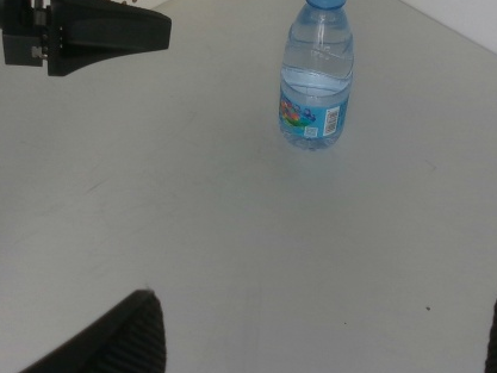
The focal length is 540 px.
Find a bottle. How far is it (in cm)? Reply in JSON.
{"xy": [318, 57], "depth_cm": 44.2}
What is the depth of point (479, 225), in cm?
48.3
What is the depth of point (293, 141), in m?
0.518
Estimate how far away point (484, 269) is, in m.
0.454
